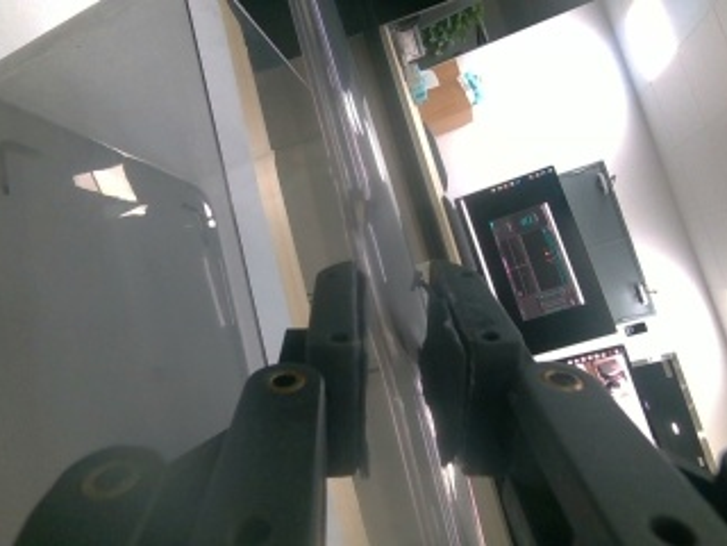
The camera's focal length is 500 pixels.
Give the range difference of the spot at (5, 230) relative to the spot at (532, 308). -1.51 m.
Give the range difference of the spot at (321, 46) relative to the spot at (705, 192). -3.51 m.
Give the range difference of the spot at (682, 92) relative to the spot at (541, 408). 3.44 m.
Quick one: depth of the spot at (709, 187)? 3.54 m.
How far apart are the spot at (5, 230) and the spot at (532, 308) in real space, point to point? 1.67 m.
